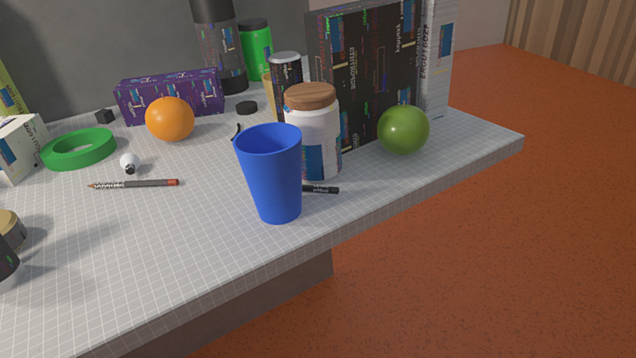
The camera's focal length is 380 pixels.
In this photo, of the box at (365, 60) and the jar at (255, 46), the more distant one is the jar.
Along the camera's viewing axis, the bulb at (130, 163) is 59 cm out.
Comparing the spot at pixel (235, 33) and the spot at pixel (493, 244), the smaller distance from the camera belongs to the spot at pixel (235, 33).
The z-distance from the camera to the spot at pixel (340, 297) is 150 cm.
As the crow flies, the jar at (255, 46) to the bulb at (130, 163) is 42 cm.
Relative to the camera, the spot at pixel (571, 302) sits at a depth of 140 cm.
Of the spot at pixel (360, 55) and the spot at pixel (612, 256), the shallower in depth is the spot at pixel (360, 55).
The spot at pixel (551, 252) has a depth from the camera of 160 cm.
